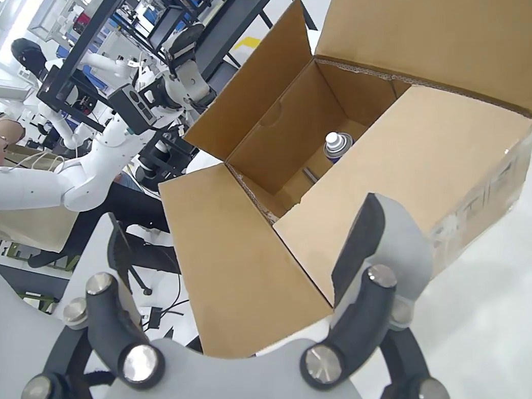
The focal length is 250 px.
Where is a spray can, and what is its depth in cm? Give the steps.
Pixel: (337, 145)
Opposite edges: (325, 155), (347, 133)
Size in the image = √((347 - 325)² + (155 - 133)²) = 31 px
Physical size ≈ 4.4 cm
Distance from the camera = focal length · physical size / size in the image = 250 · 4.4 / 31 = 35.5 cm
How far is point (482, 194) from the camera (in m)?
0.200
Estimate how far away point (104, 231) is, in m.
0.102
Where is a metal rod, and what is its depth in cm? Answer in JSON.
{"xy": [310, 172], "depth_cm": 48.9}
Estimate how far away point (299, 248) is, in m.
0.268
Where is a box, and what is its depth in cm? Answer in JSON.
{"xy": [435, 9], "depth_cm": 22.8}
